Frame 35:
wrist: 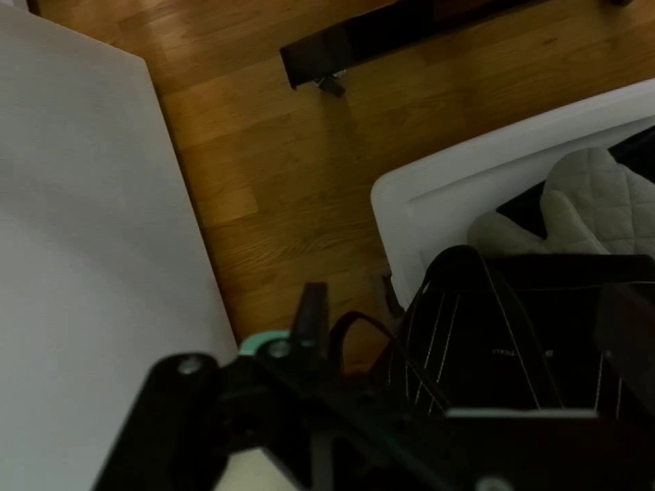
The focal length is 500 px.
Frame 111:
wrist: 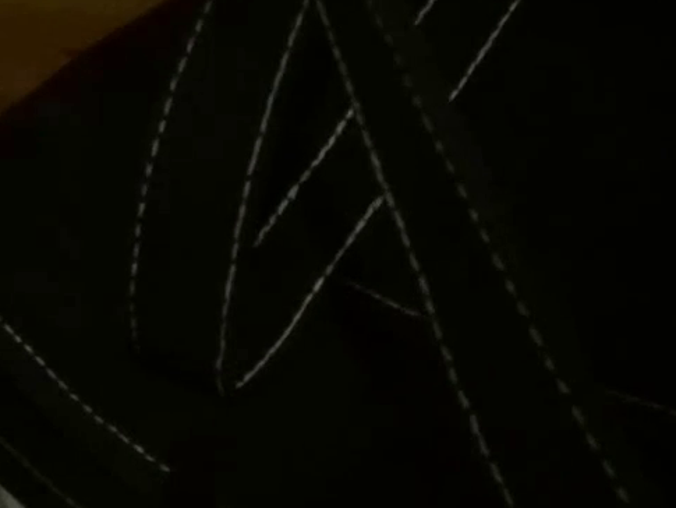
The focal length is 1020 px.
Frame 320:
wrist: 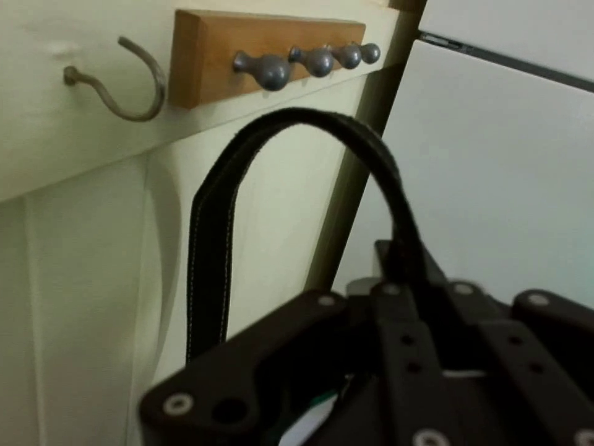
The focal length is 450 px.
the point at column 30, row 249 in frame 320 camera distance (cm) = 21.0
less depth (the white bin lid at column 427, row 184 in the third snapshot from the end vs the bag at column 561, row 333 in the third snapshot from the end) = bag
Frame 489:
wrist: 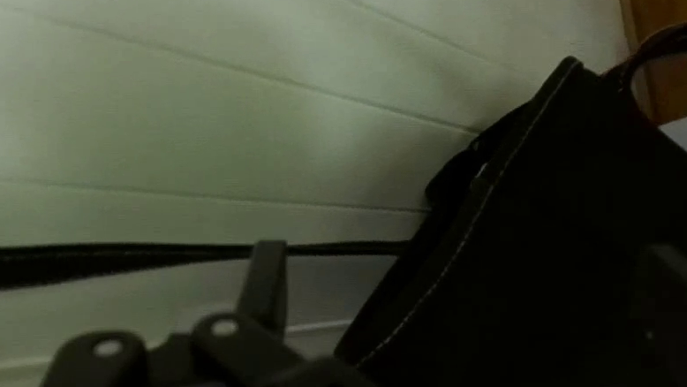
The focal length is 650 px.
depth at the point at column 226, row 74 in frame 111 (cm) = 28.2
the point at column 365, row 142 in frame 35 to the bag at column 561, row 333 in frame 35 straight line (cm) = 54.5
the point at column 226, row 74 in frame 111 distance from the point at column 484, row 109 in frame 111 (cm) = 8.9
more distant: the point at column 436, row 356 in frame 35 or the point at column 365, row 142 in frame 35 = point at column 365, row 142 in frame 35
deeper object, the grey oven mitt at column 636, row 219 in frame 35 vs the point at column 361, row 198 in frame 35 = point at column 361, row 198 in frame 35
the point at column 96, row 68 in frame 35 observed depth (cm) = 86.4
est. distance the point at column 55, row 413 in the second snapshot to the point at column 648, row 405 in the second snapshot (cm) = 15.5
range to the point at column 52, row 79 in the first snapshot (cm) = 74.7
